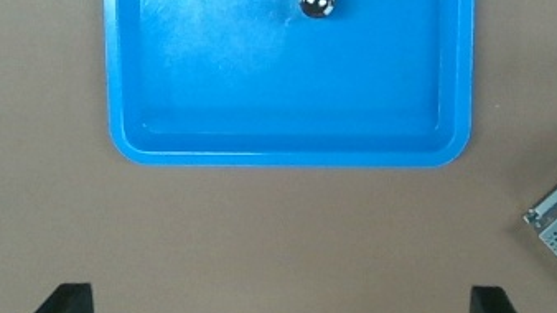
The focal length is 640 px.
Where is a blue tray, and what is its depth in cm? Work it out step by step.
Pixel: (127, 23)
Endpoints: (106, 19), (473, 19)
Span in pixels = 473 - 106 = 367 px
Physical span ≈ 33.5 cm
Distance = focal length · physical span / span in pixels = 640 · 33.5 / 367 = 58.4 cm
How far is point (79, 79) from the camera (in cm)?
61.8
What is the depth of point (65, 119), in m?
0.623
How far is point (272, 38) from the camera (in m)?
0.608
